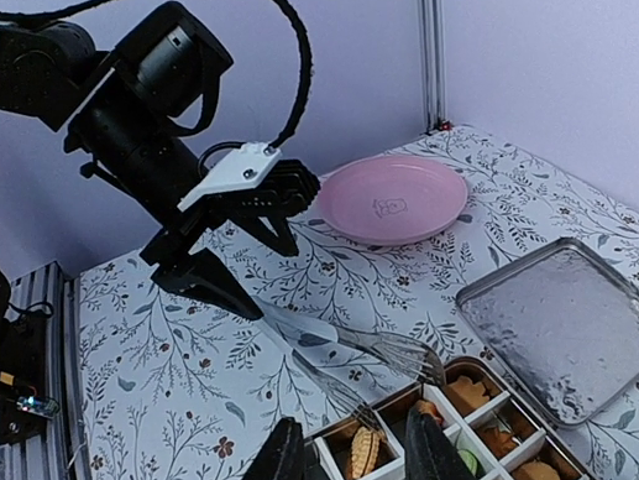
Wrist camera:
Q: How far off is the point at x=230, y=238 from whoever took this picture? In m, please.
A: About 0.563 metres
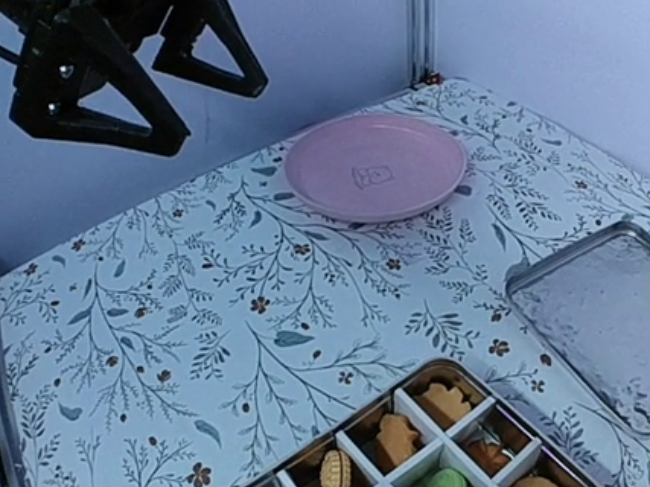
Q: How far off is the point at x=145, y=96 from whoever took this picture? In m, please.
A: About 0.207 metres
